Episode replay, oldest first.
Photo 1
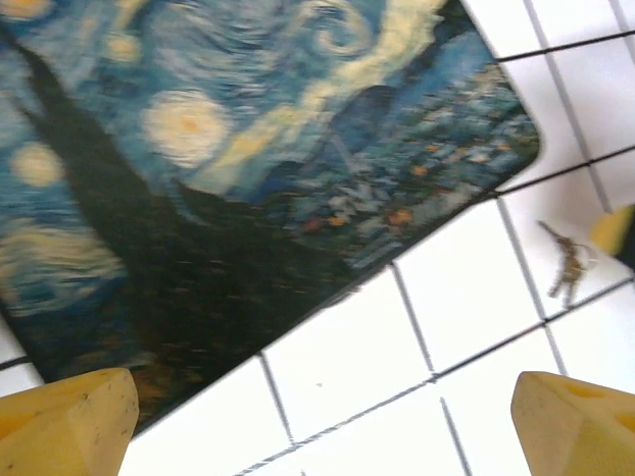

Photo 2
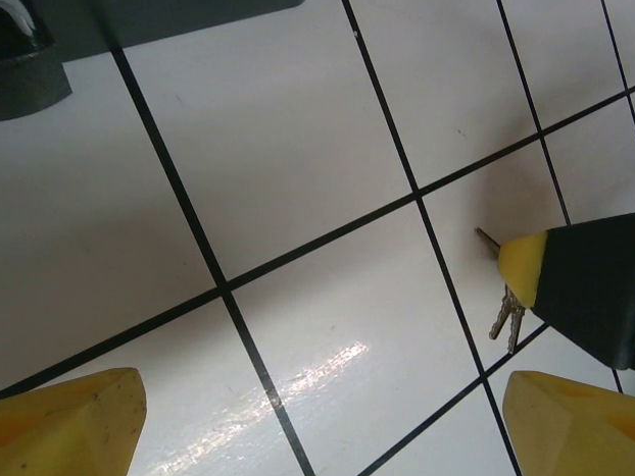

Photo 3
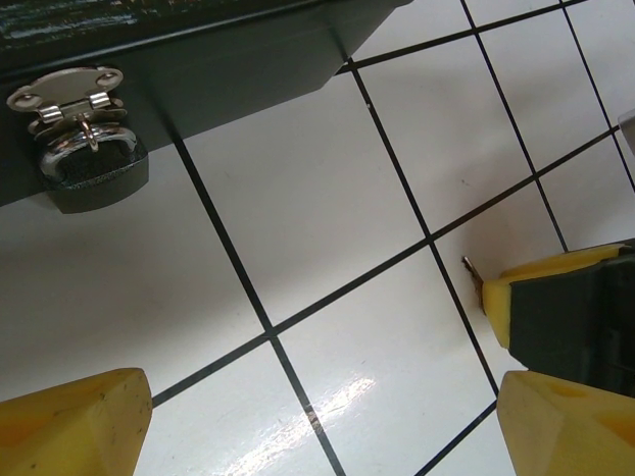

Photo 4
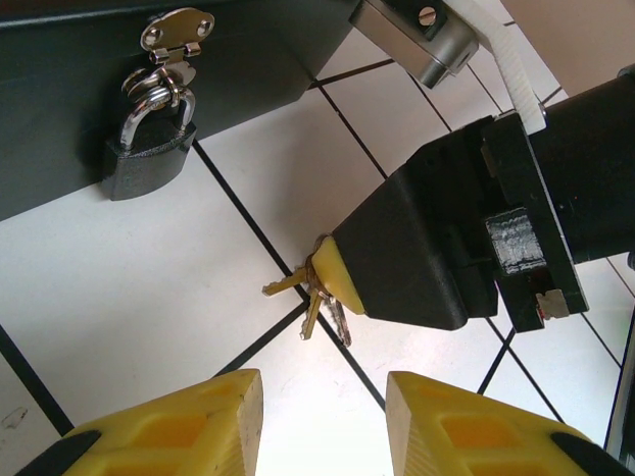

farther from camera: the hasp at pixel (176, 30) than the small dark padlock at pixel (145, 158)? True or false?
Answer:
false
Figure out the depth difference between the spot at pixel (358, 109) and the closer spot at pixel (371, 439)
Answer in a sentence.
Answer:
The depth of the spot at pixel (358, 109) minus the depth of the spot at pixel (371, 439) comes out to 8.8 centimetres.
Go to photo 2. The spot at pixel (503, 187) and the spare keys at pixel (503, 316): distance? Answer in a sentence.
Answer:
The straight-line distance between the spot at pixel (503, 187) and the spare keys at pixel (503, 316) is 6.9 centimetres.
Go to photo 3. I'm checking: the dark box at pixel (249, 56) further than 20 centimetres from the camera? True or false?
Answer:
false
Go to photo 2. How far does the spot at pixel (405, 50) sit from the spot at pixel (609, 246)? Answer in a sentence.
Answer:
The distance from the spot at pixel (609, 246) to the spot at pixel (405, 50) is 12.2 centimetres.
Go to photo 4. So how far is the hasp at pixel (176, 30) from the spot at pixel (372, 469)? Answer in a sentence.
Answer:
The distance of the hasp at pixel (176, 30) from the spot at pixel (372, 469) is about 17.7 centimetres.
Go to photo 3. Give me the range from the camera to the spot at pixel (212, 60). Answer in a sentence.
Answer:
The range from the camera to the spot at pixel (212, 60) is 11.0 centimetres.
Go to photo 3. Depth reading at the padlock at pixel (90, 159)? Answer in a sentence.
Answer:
The camera sees the padlock at pixel (90, 159) at a depth of 12.1 centimetres.
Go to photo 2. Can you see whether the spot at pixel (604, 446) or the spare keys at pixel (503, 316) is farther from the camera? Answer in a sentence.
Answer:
Comparing the spare keys at pixel (503, 316) and the spot at pixel (604, 446), the more distant object is the spare keys at pixel (503, 316).
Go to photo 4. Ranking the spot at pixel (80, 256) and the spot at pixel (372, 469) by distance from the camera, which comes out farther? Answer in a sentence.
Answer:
Comparing the spot at pixel (372, 469) and the spot at pixel (80, 256), the more distant object is the spot at pixel (372, 469).
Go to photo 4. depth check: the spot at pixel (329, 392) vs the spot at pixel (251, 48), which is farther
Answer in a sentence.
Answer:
Checking the spot at pixel (329, 392) against the spot at pixel (251, 48), the farther from the camera turns out to be the spot at pixel (329, 392).
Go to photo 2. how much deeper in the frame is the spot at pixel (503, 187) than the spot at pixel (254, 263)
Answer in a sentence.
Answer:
The front-to-back separation from the spot at pixel (254, 263) back to the spot at pixel (503, 187) is 6.1 centimetres.
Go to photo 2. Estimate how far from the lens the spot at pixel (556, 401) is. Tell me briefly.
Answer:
The depth of the spot at pixel (556, 401) is 7.4 centimetres.
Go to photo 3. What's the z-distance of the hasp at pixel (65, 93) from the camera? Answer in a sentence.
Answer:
The distance from the camera to the hasp at pixel (65, 93) is 8.6 centimetres.
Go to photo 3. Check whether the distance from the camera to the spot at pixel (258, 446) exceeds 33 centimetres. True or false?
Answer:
false
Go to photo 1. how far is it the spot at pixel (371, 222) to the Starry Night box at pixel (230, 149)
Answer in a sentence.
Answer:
distance from the spot at pixel (371, 222) to the Starry Night box at pixel (230, 149) is roughly 6.5 centimetres
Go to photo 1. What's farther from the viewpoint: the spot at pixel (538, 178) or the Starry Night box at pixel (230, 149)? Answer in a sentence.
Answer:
Out of the spot at pixel (538, 178) and the Starry Night box at pixel (230, 149), the one further from the camera is the spot at pixel (538, 178).
